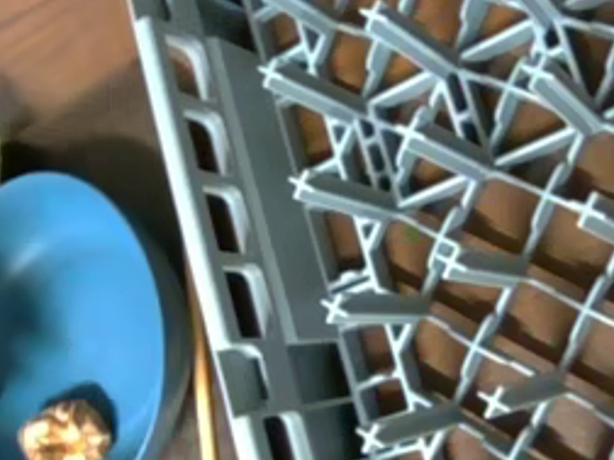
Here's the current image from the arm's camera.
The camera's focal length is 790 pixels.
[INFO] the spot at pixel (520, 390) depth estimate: 28.2 cm
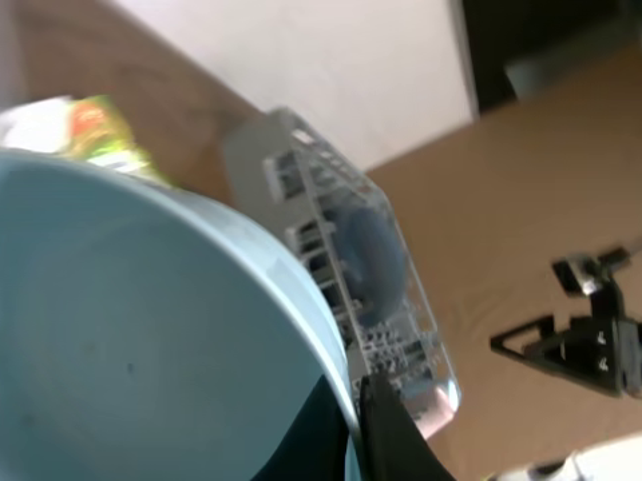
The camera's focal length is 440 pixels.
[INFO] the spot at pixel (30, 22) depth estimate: 38.0 cm
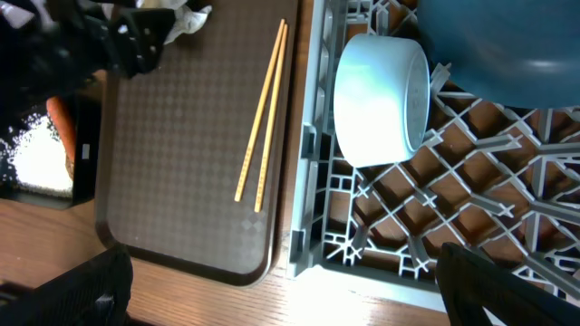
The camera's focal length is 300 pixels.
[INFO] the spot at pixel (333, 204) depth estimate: 35.0 cm
